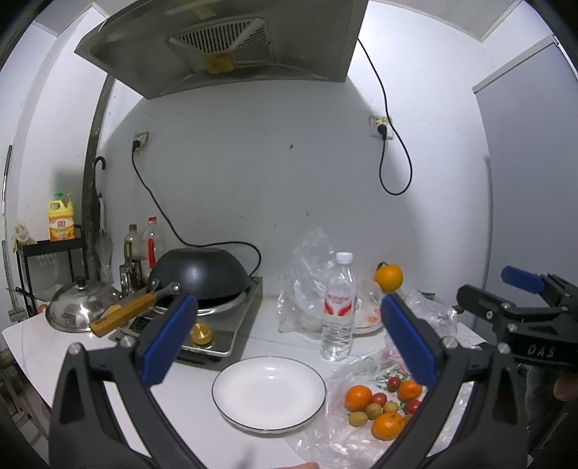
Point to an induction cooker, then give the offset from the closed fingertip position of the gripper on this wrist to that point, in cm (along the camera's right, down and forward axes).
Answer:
(216, 324), offset (-13.9, 14.8, 26.6)

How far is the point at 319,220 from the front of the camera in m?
0.745

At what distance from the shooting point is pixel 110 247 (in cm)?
81.1

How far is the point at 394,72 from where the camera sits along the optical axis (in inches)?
26.43

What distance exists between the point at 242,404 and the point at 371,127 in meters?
0.876

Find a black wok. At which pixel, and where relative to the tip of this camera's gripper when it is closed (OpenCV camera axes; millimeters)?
[200, 272], offset (-210, 62, 374)

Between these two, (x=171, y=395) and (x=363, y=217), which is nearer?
(x=171, y=395)

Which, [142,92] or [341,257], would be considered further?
[142,92]

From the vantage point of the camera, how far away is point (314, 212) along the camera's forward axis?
2.443 ft

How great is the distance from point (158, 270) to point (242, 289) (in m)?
0.236

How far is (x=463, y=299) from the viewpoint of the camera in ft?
0.394

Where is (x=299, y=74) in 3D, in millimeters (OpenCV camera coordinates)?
(47, -612, 694)

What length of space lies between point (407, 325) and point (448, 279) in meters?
0.897

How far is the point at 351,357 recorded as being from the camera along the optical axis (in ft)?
1.327

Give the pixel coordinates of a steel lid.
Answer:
[81,305]

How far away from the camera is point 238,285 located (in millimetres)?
566

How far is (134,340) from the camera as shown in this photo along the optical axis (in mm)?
64

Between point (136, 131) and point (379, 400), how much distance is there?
1.235 m

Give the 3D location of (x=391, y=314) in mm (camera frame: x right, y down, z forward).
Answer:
(52, 41, 97)

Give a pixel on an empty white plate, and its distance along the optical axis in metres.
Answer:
[269,391], 0.298 metres

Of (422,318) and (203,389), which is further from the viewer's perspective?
(422,318)
